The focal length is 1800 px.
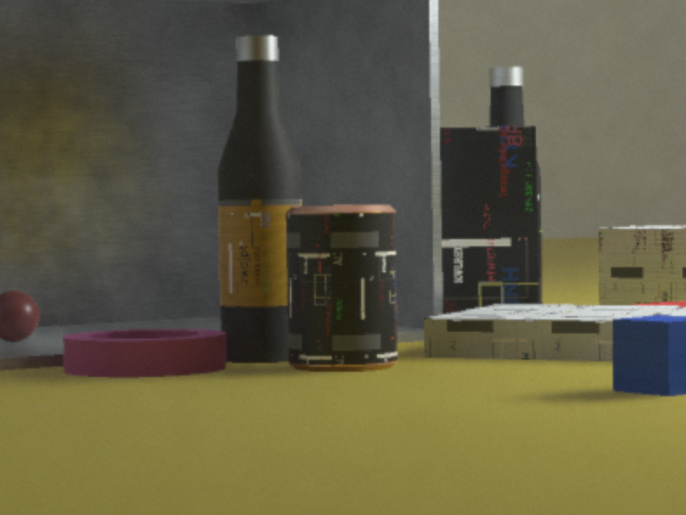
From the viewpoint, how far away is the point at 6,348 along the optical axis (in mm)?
1328

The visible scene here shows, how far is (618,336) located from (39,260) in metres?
0.663

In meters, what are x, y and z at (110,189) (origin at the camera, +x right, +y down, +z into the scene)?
(-0.206, -0.060, 1.590)

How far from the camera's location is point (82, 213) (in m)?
1.576

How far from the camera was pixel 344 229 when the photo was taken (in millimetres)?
1184

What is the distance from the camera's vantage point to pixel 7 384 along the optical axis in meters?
1.143

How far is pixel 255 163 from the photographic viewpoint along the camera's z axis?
1.262 m

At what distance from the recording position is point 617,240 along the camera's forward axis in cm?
171.9

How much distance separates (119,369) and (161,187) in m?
0.461

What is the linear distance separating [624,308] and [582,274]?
1218 millimetres

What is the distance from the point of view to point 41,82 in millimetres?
1552

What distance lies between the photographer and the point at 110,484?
0.732m

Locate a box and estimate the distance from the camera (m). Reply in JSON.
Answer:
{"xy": [667, 264], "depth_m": 1.694}

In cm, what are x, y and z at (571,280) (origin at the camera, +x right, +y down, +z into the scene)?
(30.7, 3.0, 242.4)

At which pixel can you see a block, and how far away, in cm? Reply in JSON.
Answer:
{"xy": [665, 355], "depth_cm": 101.7}

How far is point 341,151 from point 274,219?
296 mm
